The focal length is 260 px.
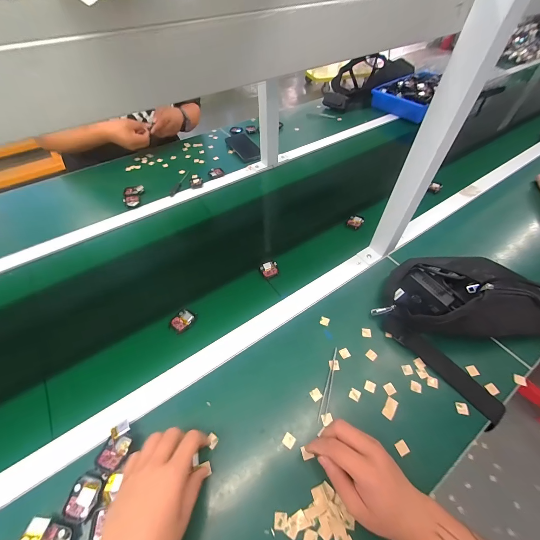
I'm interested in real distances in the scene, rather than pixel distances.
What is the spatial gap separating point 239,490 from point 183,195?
25.78 inches

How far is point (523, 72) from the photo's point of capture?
1.871 metres

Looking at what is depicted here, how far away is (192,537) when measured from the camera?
0.309 m

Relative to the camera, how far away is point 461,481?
36.57 inches

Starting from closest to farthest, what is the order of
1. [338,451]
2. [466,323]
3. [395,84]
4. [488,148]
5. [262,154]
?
1. [338,451]
2. [466,323]
3. [262,154]
4. [488,148]
5. [395,84]

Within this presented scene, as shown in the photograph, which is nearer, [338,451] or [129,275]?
[338,451]

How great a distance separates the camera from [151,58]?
15.6 centimetres

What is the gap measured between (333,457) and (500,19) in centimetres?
51.3

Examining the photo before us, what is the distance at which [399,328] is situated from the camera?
45.4 centimetres

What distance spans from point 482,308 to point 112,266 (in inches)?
29.67

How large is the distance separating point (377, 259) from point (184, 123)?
0.819 metres

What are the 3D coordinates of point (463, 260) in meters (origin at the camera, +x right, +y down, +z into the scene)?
(0.365, -0.018, 0.485)

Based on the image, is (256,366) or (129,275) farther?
(129,275)

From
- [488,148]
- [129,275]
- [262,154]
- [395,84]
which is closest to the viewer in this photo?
[129,275]

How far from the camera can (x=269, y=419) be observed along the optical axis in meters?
0.385

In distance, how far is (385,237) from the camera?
1.751ft

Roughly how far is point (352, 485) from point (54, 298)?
0.645 m

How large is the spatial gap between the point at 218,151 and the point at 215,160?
5.6cm

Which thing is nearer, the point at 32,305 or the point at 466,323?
the point at 466,323

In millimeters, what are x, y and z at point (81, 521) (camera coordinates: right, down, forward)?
(-227, 304, 311)

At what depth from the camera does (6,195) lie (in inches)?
33.95

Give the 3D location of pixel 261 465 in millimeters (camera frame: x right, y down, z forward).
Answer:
(-12, 266, 351)

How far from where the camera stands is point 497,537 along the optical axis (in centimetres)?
83.9
